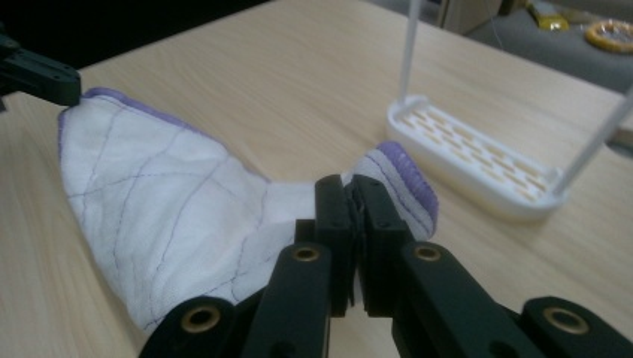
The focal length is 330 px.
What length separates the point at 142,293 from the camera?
0.163 metres

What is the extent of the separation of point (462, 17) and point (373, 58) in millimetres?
1494

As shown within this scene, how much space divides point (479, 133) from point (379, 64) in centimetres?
17.3

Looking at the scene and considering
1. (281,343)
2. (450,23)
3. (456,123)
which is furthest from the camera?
(450,23)

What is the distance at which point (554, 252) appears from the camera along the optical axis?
243mm

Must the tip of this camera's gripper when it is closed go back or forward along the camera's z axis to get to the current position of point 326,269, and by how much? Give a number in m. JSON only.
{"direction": "back", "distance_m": 0.048}

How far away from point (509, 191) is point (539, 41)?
1877 mm

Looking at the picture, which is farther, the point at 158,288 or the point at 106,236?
the point at 106,236

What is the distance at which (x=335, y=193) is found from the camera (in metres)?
0.095

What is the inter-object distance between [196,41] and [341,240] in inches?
19.61

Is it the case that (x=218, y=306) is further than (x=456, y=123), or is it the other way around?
(x=456, y=123)

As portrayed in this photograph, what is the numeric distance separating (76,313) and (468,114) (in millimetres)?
395

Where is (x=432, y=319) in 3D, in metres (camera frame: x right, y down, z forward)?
(0.019, 0.023, 0.053)

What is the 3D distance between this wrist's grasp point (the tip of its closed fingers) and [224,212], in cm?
9.6

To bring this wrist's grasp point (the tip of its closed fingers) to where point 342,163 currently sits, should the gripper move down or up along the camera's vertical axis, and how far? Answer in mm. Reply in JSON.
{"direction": "up", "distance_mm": 25}

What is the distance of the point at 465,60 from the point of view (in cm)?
42.3

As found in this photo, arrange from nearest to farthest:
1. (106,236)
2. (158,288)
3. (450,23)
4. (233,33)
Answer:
1. (158,288)
2. (106,236)
3. (233,33)
4. (450,23)

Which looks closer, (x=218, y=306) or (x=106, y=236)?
(x=218, y=306)

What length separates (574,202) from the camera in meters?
0.272

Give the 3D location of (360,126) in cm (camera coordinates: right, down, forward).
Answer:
(4.9, -5.8, 34.7)

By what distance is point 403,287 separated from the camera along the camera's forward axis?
6.5 centimetres

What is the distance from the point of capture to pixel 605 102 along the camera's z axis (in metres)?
0.358

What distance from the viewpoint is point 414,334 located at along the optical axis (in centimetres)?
6.3

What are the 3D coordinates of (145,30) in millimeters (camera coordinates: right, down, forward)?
(-366, -324, 695)

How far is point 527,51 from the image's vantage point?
159.6 centimetres

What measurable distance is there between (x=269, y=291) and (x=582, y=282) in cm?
26.6

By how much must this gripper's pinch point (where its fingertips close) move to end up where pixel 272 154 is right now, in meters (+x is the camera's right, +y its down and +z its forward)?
(-0.051, -0.034, 0.211)
